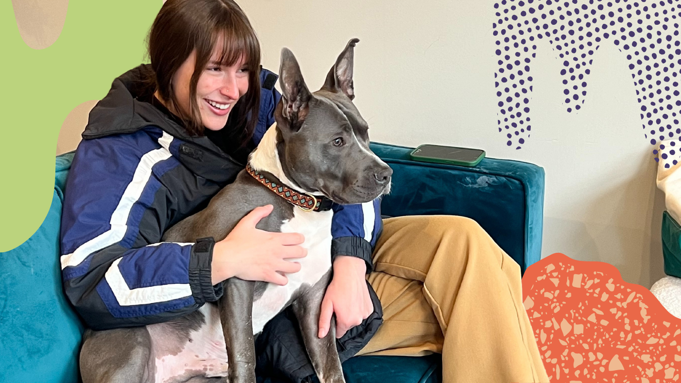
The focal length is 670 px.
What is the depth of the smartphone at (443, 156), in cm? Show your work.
Edges: (411, 152), (482, 159)
Actual size across the view ≈ 22.0 cm
Apparent size = √((482 - 411)² + (159 - 152)²) = 71 px
Distance from the camera = focal length · actual size / apparent size = 670 · 22.0 / 71 = 207.6 cm
